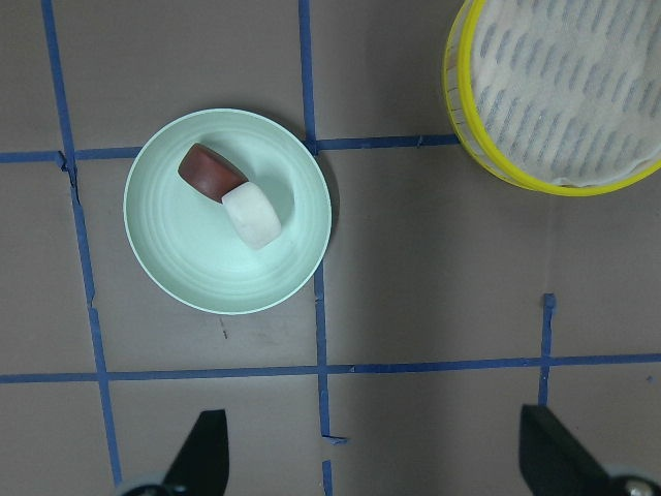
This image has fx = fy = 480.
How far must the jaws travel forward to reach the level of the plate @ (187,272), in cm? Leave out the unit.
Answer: 32.5
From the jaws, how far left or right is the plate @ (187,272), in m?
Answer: left: 0.162
